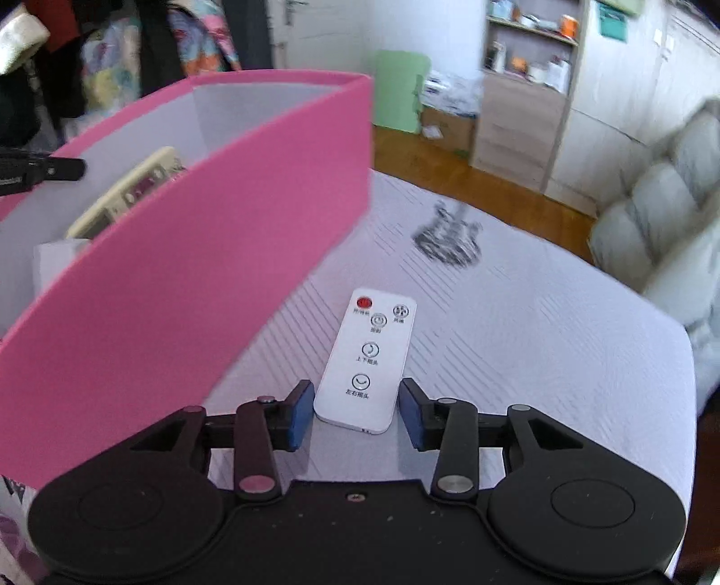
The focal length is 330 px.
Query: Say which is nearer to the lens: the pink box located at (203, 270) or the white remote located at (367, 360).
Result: pink box
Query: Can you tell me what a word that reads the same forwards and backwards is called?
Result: It is called a palindrome.
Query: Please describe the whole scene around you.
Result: A white remote control lies on a pale, patterned table between my gripper's fingers, and a large pink box with a cream-coloured device inside stands to the left. Behind the table there is a wooden floor, pale cabinets with shelves of small items, and a green panel. Clothes hang at the upper left, and a puffy grey quilted item is on the right.
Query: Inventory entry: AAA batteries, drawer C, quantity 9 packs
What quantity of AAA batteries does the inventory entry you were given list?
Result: The entry lists 9 packs of AAA batteries.
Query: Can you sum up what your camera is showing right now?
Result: My black gripper is positioned around a small white remote control on a pale tabletop, next to a pink box.
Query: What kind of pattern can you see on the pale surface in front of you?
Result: It has thin diagonal grey lines, along with a small dark printed drawing.
